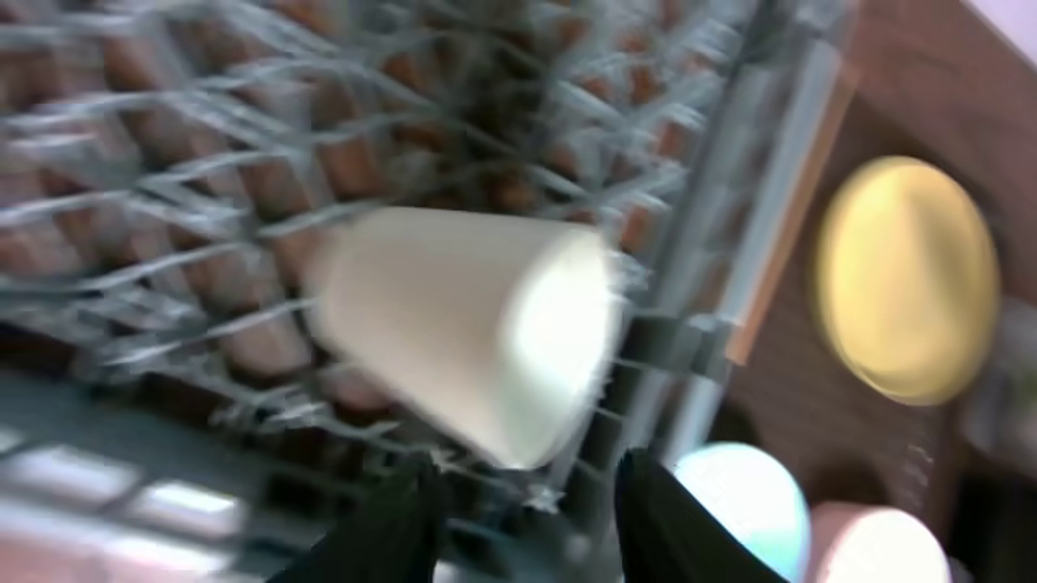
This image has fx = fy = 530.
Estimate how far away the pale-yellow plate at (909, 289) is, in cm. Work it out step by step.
True span ~ 19.1 cm
Edge pixels: (908, 157), (908, 402)
Span in pixels = 402 - 157 = 245 px
Distance = focal length * true span / span in pixels = 530 * 19.1 / 245 = 41.3 cm
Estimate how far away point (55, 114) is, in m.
0.226
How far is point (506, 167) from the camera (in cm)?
30.3
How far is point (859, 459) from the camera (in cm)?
40.7
